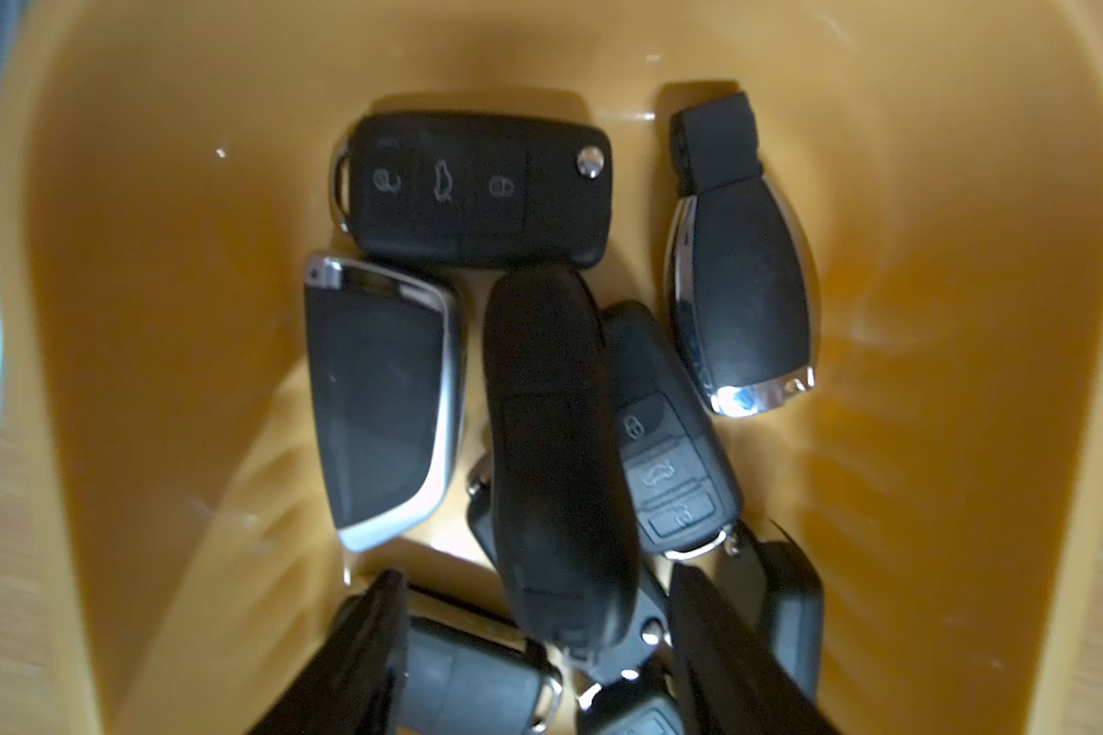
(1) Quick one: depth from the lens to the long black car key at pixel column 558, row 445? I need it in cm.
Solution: 9.6
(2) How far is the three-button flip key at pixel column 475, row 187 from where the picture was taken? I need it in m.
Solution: 0.112
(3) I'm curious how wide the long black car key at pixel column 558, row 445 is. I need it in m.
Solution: 0.027
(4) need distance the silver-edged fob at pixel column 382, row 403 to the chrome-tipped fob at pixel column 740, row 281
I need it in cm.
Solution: 9.5
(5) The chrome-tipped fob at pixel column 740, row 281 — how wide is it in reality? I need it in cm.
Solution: 3.4
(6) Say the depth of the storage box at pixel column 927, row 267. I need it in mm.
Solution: 100
